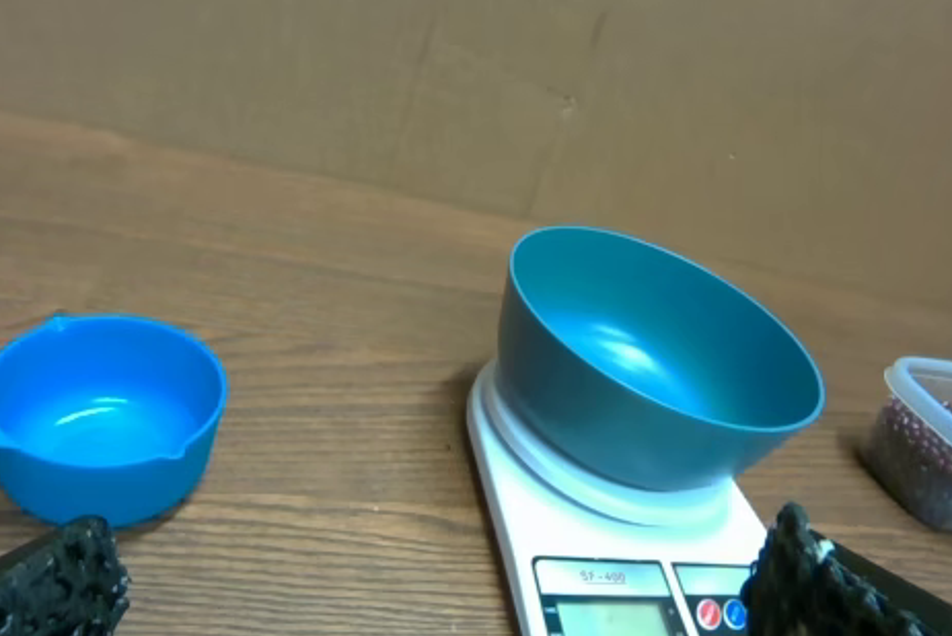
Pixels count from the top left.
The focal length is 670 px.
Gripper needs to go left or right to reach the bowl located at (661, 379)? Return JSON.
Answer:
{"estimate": "right"}
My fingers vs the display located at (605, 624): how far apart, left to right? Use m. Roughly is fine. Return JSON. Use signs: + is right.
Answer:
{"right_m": 0.06}
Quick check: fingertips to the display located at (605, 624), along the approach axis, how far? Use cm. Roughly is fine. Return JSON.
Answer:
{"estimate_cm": 12}
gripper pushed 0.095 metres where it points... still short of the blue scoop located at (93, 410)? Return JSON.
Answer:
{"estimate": true}
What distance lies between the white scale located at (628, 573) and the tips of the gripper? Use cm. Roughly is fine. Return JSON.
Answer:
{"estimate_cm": 23}
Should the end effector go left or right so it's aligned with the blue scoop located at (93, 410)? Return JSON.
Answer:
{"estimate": "left"}
